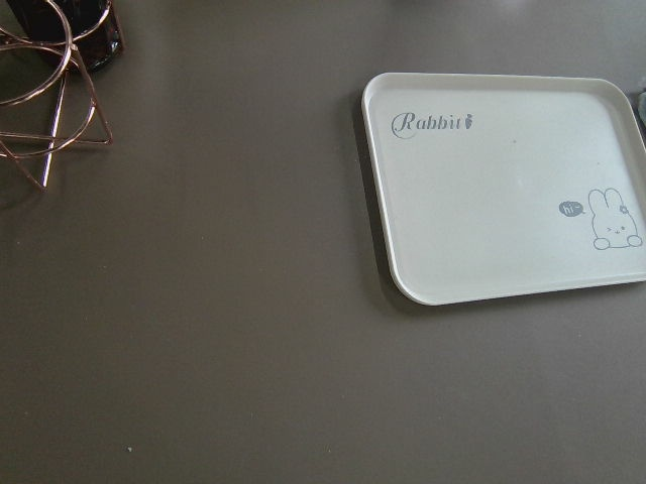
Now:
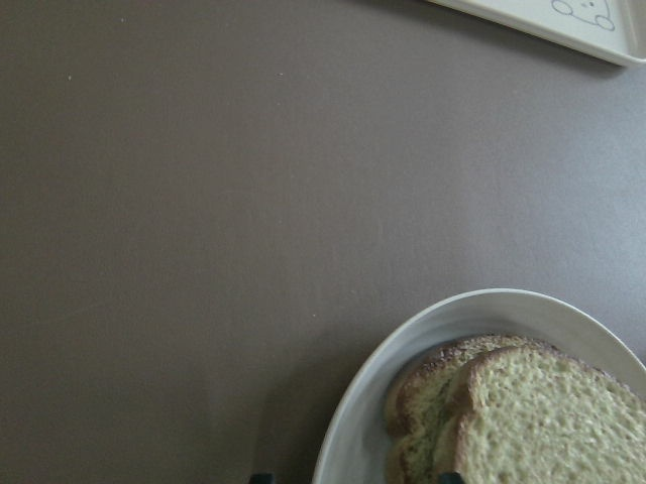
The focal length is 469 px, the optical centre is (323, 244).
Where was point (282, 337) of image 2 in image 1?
out of view
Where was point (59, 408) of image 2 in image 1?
out of view
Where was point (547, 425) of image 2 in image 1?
out of view
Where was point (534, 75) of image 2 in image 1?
[590, 316]
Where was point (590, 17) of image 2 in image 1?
[624, 240]
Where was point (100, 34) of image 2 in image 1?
[334, 414]
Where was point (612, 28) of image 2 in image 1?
[639, 244]
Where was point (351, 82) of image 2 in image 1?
[476, 381]
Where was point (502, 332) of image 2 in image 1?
out of view
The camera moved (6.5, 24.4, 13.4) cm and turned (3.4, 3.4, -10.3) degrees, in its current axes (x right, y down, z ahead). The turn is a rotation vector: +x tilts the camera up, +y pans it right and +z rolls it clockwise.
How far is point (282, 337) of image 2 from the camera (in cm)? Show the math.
In image 1: out of view, so can't triangulate
Depth ~ 20.3 cm
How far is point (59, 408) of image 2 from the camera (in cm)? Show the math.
In image 1: out of view, so can't triangulate
Depth ~ 16.9 cm
